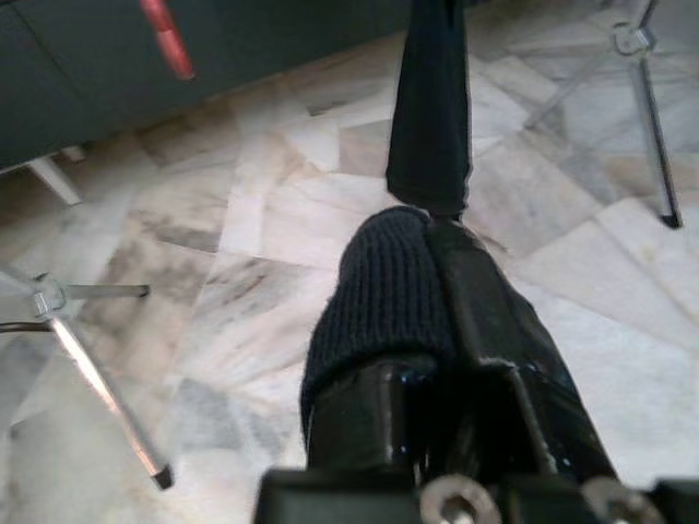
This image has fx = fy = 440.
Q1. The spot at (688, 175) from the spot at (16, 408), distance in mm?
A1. 1453 mm

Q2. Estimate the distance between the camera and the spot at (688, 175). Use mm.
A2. 915 mm

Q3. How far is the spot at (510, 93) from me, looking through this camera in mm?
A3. 1192 mm

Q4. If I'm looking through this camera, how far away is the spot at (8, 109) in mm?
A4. 943 mm

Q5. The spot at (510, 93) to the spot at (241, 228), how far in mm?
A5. 808 mm

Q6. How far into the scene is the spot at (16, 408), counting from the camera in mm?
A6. 868 mm

